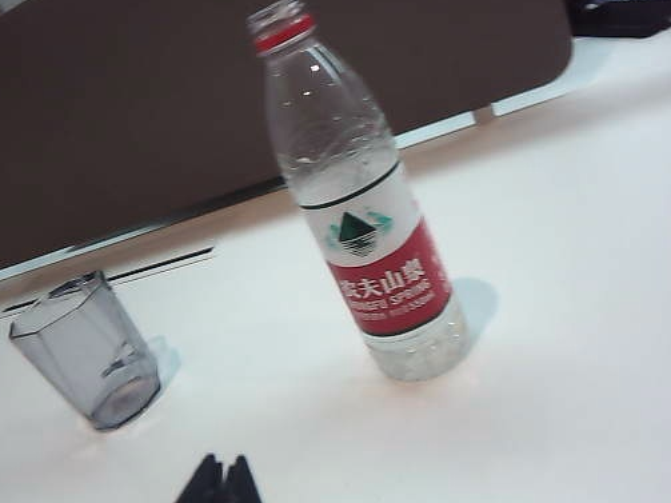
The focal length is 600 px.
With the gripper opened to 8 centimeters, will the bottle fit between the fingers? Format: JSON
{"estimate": true}
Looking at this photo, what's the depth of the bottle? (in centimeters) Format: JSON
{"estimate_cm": 31.3}
